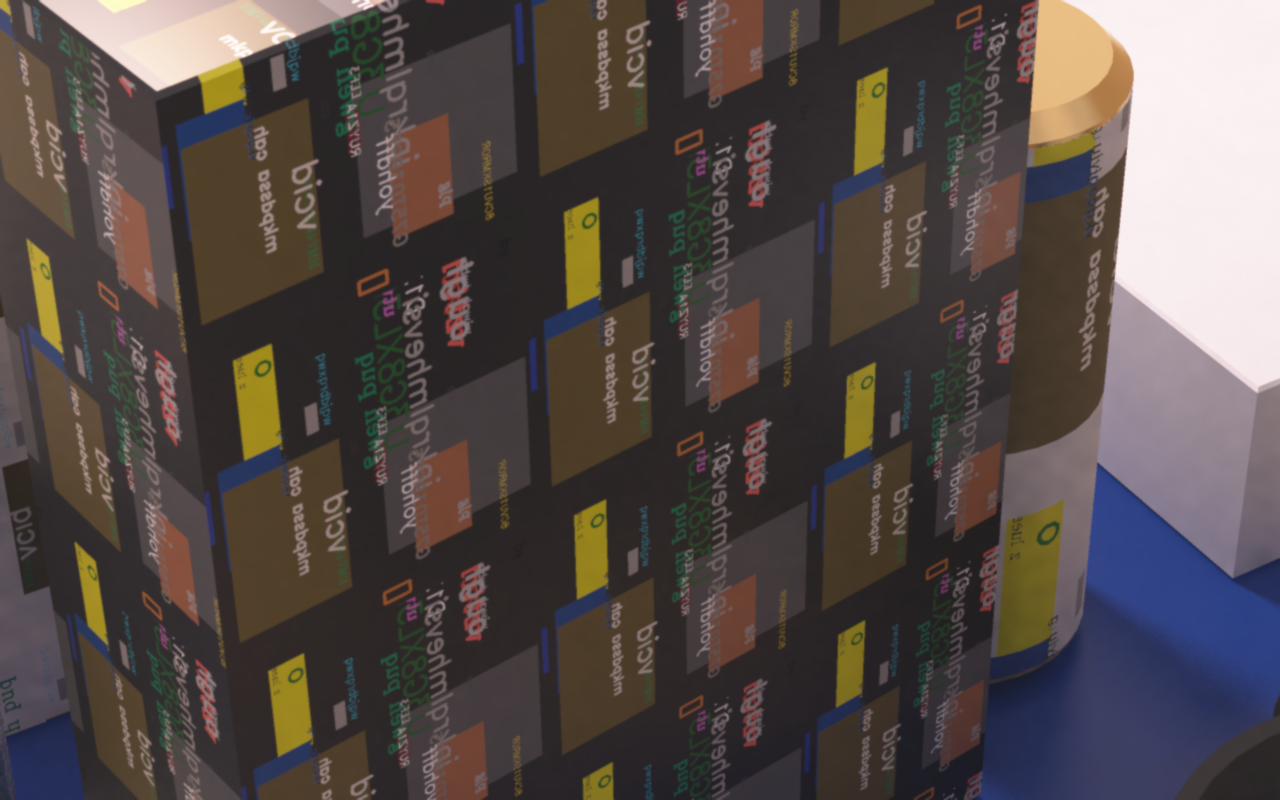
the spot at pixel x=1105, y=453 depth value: 67.6 centimeters
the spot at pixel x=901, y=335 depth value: 51.3 centimeters
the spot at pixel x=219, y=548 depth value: 43.6 centimeters
